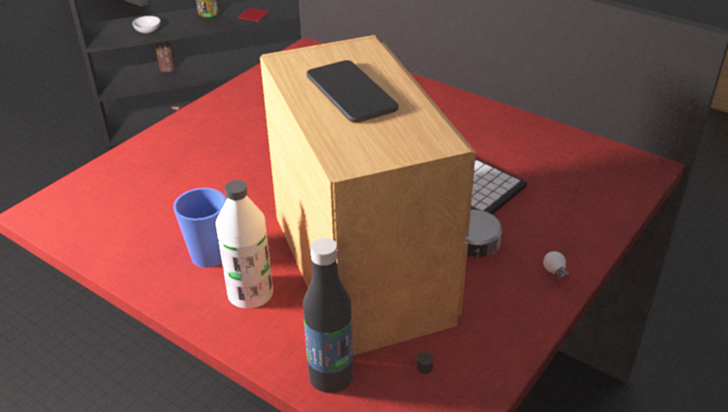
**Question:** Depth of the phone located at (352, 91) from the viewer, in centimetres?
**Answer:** About 105.5 cm.

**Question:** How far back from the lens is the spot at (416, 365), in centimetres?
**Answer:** About 107.6 cm.

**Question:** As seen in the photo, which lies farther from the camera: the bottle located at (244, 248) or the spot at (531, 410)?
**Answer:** The spot at (531, 410).

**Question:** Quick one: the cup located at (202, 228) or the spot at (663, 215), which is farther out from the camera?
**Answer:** The spot at (663, 215).

